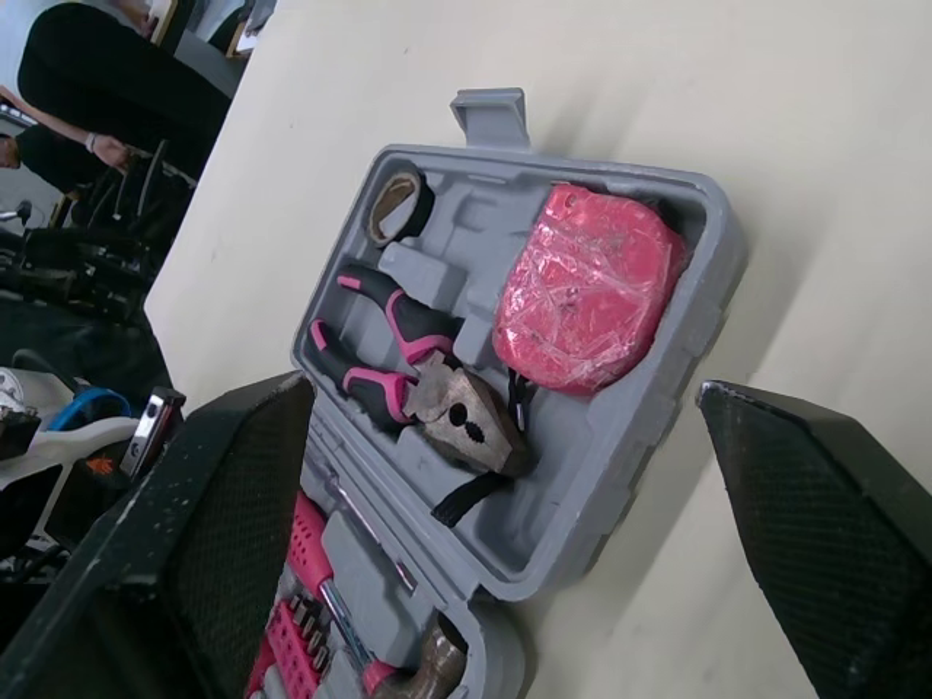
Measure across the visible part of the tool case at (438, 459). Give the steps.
Actual span ~ 17.4 cm
Edge pixels: (357, 623), (587, 162)
Apparent span = sqrt((587 - 357)**2 + (623 - 162)**2) = 515 px
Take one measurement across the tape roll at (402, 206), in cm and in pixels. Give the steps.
Actual span ~ 3.8 cm
Edge pixels: (383, 246), (420, 172)
Apparent span = sqrt((420 - 383)**2 + (246 - 172)**2) = 83 px
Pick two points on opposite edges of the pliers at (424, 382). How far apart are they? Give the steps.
Actual span ~ 4.8 cm
Edge pixels: (393, 433), (461, 325)
Apparent span = sqrt((461 - 393)**2 + (433 - 325)**2) = 128 px
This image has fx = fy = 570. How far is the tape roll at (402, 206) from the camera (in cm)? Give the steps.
Depth = focal length * actual span / apparent span = 570 * 3.8 / 83 = 26.1 cm
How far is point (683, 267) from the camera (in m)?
0.141
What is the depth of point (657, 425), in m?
0.143
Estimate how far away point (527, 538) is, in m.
0.163
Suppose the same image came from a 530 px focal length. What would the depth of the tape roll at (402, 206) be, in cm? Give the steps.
Depth = focal length * actual span / apparent span = 530 * 3.8 / 83 = 24.3 cm
